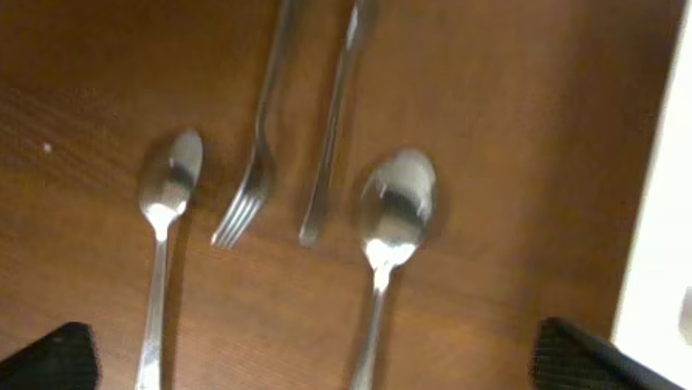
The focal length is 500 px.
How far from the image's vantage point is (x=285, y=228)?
0.975 feet

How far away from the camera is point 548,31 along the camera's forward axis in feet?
0.946

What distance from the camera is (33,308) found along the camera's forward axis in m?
0.322

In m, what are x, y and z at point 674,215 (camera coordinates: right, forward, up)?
(0.163, 0.258, -0.010)

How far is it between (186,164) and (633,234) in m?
0.256

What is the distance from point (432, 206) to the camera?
284 mm

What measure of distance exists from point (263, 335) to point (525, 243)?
0.152m

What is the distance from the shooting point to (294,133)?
1.009ft

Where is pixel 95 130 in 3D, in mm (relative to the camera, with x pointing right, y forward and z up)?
(-174, 337, 44)

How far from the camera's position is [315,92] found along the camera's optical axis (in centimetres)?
31.0

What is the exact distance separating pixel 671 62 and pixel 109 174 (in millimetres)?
341

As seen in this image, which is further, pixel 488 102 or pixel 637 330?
pixel 488 102

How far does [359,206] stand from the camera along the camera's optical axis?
11.46 inches

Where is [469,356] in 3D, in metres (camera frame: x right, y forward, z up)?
(0.063, 0.267, -0.083)

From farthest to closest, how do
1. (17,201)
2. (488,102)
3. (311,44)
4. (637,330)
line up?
(17,201), (311,44), (488,102), (637,330)

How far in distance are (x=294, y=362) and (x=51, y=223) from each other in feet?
0.631

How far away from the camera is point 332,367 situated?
0.279 m

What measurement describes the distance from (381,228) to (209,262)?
0.348ft

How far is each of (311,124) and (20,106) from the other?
0.226 meters

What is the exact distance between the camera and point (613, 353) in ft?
0.262

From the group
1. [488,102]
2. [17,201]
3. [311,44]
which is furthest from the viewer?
[17,201]

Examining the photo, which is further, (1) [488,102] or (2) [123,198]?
(2) [123,198]
